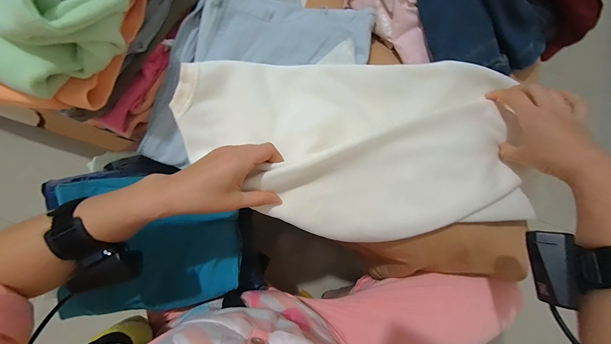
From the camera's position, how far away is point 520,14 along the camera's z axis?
372mm

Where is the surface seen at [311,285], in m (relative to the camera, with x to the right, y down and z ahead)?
(0.018, 0.342, 0.787)

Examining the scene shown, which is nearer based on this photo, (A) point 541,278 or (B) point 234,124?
(A) point 541,278

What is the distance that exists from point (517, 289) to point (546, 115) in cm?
26.7

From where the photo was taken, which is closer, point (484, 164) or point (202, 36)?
point (484, 164)

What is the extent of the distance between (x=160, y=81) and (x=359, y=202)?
334 millimetres

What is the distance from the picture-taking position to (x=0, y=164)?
4.184ft

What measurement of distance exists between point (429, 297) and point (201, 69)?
1.644 feet

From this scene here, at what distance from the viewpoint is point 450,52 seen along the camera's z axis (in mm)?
363

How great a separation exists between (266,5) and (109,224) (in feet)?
1.155

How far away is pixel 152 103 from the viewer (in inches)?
15.00

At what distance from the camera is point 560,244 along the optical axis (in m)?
0.251

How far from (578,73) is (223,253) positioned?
1513 millimetres

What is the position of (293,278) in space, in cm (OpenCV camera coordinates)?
(-3.8, 32.8, 80.5)

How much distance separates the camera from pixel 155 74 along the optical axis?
37.6 cm

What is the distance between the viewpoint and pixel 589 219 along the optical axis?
0.249 m

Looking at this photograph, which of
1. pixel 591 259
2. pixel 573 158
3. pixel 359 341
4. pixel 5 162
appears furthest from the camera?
pixel 5 162

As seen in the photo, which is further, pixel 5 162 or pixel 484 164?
pixel 5 162

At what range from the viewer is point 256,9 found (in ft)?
1.245

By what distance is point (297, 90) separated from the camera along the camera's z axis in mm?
375

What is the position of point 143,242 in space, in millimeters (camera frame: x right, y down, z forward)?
(-238, 104, 382)

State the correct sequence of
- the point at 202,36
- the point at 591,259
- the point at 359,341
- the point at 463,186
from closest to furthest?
the point at 591,259
the point at 463,186
the point at 202,36
the point at 359,341

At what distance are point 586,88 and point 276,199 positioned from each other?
1.384 m
